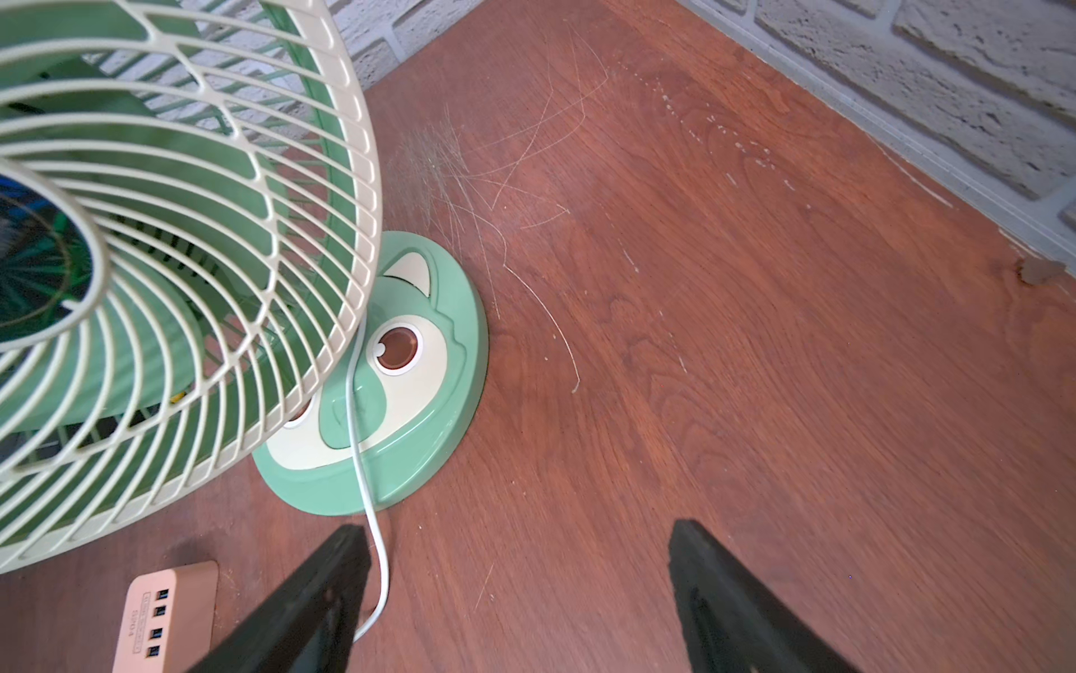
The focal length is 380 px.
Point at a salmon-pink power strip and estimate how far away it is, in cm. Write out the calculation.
Pixel: (166, 629)
Edge pixels: (124, 612), (212, 622)
Span in the image = √((212 − 124)² + (622 − 612)²) = 89 px
Real span ≈ 6.2 cm
Distance from the camera = focal length × real span / span in the image = 380 × 6.2 / 89 = 26.5 cm
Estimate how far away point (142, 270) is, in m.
0.14
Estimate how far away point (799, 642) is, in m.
0.06
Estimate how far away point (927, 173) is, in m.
0.24
